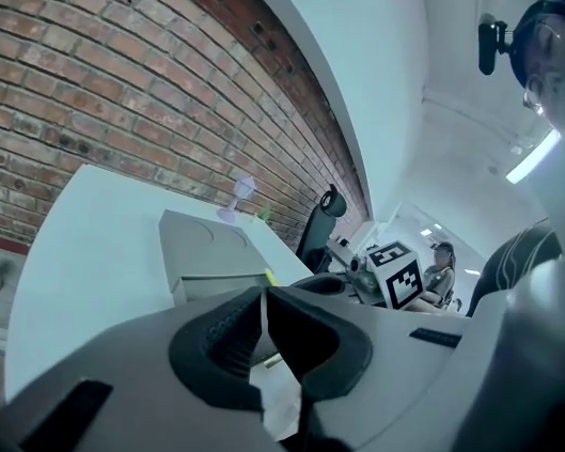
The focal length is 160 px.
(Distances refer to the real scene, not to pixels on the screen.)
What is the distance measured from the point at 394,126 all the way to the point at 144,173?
5.460ft

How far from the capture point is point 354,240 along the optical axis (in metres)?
3.035

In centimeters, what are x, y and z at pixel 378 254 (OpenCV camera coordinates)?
(14.3, 4.4, 22.7)

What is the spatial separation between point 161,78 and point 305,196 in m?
0.941

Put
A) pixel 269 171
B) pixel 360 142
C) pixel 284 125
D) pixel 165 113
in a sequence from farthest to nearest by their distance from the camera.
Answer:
pixel 360 142 → pixel 269 171 → pixel 284 125 → pixel 165 113

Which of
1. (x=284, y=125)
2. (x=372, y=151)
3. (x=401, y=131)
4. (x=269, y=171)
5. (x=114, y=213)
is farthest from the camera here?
(x=401, y=131)

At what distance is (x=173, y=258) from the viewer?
0.731ft

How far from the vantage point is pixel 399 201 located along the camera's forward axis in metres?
2.785

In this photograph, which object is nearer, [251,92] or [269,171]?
[251,92]

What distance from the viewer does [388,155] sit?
131.5 centimetres

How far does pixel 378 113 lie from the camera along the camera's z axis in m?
0.787

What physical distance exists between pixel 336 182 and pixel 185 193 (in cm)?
108.3

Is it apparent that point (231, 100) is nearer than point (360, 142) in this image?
Yes

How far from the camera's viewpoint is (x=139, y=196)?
0.324 meters

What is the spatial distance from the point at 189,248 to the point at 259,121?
50.7cm

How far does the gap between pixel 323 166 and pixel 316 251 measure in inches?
20.71

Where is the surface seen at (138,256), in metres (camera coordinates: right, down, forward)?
(-0.244, 0.060, 0.213)

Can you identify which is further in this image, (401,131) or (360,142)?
(401,131)

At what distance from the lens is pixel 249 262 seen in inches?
14.34

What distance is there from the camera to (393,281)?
0.176m

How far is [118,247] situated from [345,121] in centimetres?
95.2

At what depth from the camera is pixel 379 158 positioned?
1202 millimetres

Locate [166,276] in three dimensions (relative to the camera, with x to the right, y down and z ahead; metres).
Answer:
(-0.196, 0.092, 0.232)
